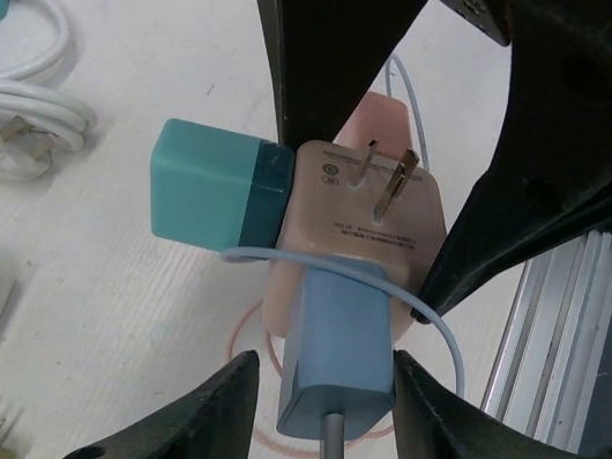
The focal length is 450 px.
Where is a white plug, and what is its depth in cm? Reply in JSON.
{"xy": [10, 150], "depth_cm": 24.1}
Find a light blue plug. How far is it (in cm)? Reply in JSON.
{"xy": [338, 361], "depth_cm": 11.5}
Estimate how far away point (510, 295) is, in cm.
35.7
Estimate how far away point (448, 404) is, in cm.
9.6
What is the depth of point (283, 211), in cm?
15.4
